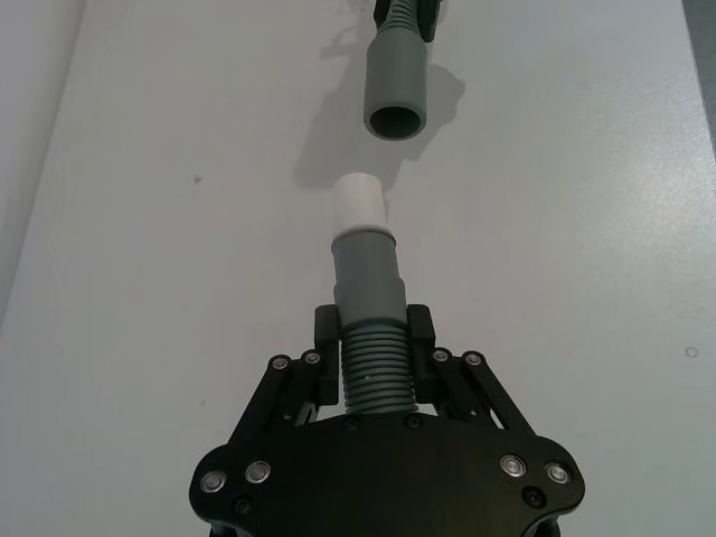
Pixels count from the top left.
the point at (299, 469) camera distance - 10.0 cm
which farther the point at (594, 507) or the point at (313, 64) - the point at (313, 64)
depth excess of the point at (474, 143) over the point at (695, 261) - 5.7 cm
camera-to-point at (90, 222) distance - 32.0 cm
